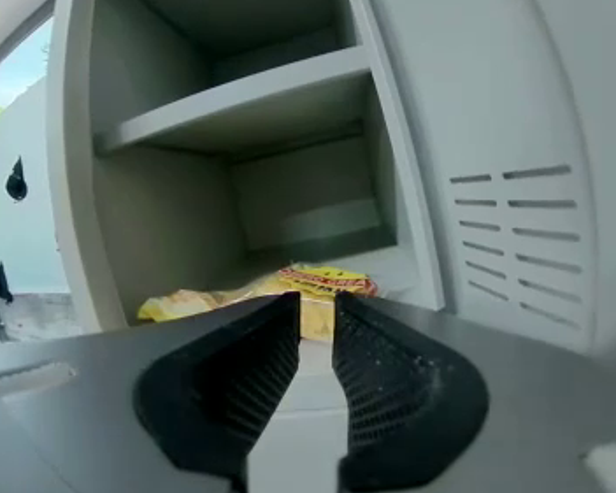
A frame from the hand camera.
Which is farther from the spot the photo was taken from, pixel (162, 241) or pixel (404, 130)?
pixel (162, 241)
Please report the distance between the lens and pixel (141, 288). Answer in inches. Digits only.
10.3
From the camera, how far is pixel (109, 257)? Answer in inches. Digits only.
8.9
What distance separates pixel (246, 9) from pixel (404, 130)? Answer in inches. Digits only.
16.6
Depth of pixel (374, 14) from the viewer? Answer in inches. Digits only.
4.3
